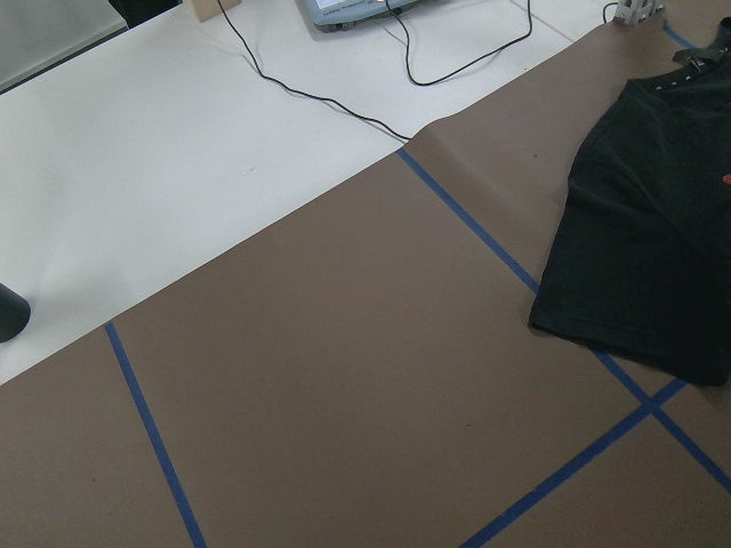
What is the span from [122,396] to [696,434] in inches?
21.74

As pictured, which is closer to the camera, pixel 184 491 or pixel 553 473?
pixel 553 473

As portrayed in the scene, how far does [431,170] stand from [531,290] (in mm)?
196

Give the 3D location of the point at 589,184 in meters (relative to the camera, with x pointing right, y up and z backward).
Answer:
(0.255, 0.106, -0.605)

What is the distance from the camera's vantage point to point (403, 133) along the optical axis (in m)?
0.83

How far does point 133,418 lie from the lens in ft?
1.78

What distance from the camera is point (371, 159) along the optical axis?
81.3cm

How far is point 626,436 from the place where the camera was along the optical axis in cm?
47.2

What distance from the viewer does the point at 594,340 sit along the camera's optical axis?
518 mm

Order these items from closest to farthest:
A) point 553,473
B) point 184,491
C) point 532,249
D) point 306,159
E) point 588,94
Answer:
point 553,473
point 184,491
point 532,249
point 588,94
point 306,159

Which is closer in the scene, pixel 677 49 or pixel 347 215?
pixel 347 215

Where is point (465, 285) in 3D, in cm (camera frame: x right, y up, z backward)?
(10.6, -0.9, -56.7)

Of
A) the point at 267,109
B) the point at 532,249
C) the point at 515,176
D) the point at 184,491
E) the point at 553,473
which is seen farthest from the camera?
the point at 267,109

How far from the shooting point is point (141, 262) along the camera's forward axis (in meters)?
0.77

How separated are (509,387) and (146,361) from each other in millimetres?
380

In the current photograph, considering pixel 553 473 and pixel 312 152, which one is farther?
pixel 312 152

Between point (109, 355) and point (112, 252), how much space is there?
25.5 cm

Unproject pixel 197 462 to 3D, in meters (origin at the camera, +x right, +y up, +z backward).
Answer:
(-0.163, -0.180, -0.513)

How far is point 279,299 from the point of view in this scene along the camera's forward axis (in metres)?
0.59

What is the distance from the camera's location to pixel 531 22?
0.92 m

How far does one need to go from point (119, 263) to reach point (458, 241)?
49.7 centimetres

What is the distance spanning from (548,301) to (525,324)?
0.112 ft

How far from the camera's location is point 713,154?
0.60m
